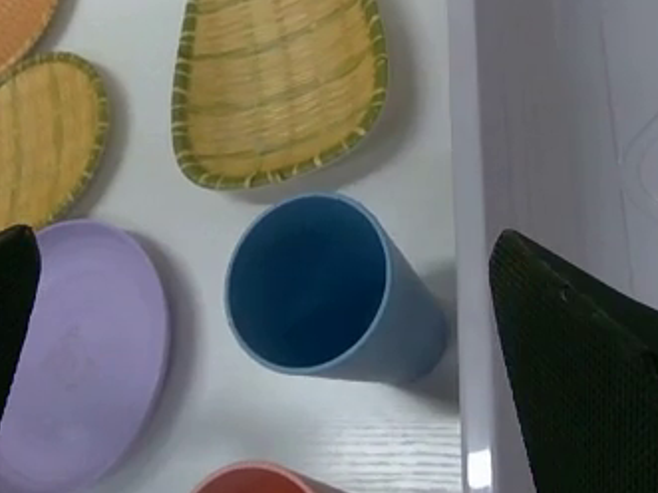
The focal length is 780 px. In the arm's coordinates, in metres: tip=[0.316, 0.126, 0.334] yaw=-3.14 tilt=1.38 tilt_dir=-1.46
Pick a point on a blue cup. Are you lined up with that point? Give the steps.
Blue cup: at (325, 293)
Where the gripper would land if lowered straight down: (574, 435)
Gap right in the picture ≈ -0.116 m
Gap up in the picture ≈ 0.078 m
Picture right, in the arm's axes = (cos(yaw), sin(yaw)) = (cos(-3.14), sin(-3.14)) = (-1.000, -0.002)
Picture up, in the arm's axes = (-sin(yaw), cos(yaw)) = (0.002, -1.000)
Move = gap right × picture right + gap up × picture up = -0.116 × (-1.000, -0.002) + 0.078 × (0.002, -1.000) = (0.116, -0.078) m
Target = tip + move = (0.316, 0.126) + (0.116, -0.078) = (0.432, 0.048) m
Length of the move = √(0.116² + (-0.078)²) = 0.140 m
Lined up (within 0.02 m)? 0.140 ≥ 0.02, so no
